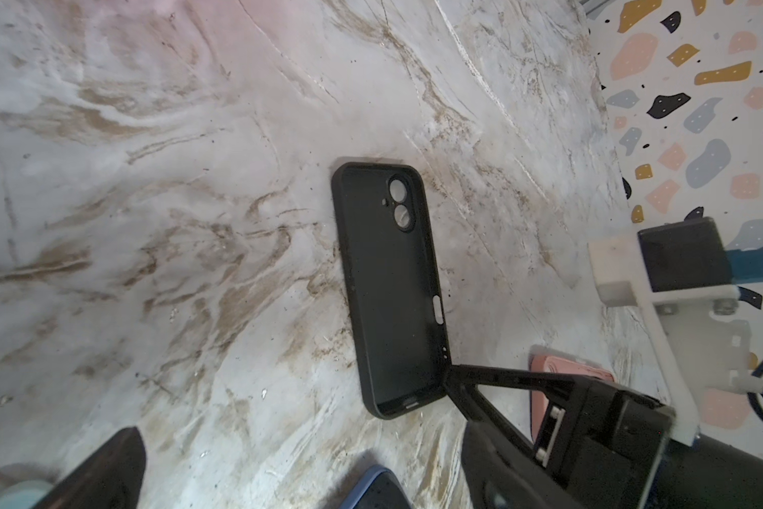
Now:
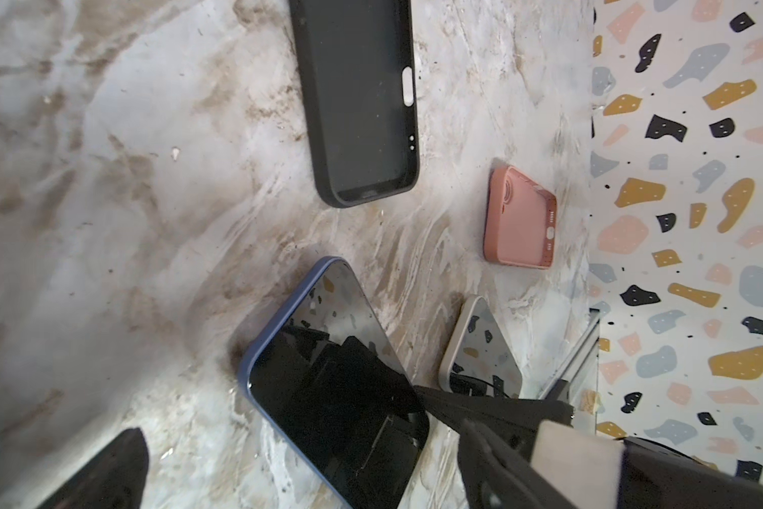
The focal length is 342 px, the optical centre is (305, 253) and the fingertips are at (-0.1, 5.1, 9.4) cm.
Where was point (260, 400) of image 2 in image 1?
out of view
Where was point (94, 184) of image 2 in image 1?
[214, 424]
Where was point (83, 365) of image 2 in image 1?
out of view
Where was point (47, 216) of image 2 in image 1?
[185, 450]
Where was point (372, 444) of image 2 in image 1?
out of view
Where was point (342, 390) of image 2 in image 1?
out of view
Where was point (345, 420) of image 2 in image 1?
out of view
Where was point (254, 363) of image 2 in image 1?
out of view
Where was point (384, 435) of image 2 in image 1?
out of view
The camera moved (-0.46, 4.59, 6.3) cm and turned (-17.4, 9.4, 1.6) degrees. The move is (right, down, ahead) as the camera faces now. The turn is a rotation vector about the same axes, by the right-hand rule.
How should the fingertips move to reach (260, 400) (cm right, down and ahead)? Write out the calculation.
Same point in image 1: out of view, so can't triangulate
Depth by eye ≈ 13.6 cm
Right of the camera ≈ -1.8 cm
Down from the camera ≈ 5.4 cm
Offset = (right, down, depth) - fingertips = (-1.8, 5.4, 13.6) - (-0.1, 5.1, 9.4) = (-1.7, 0.3, 4.2) cm
Is that point where the fingertips would close? no
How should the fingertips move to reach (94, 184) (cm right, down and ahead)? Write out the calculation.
Same point in image 1: (214, 424)
Lens distortion: small, but non-square pixels can throw off triangulation
Depth by eye ≈ 10.4 cm
Right of the camera = (x - centre x) × depth / focal length = (94 - 305) × 10.4 / 342 = -6.4 cm
Down from the camera = (y - centre y) × depth / focal length = (184 - 253) × 10.4 / 342 = -2.1 cm
Offset = (right, down, depth) - fingertips = (-6.4, -2.1, 10.4) - (-0.1, 5.1, 9.4) = (-6.3, -7.2, 1.0) cm
Is that point where the fingertips would close? no
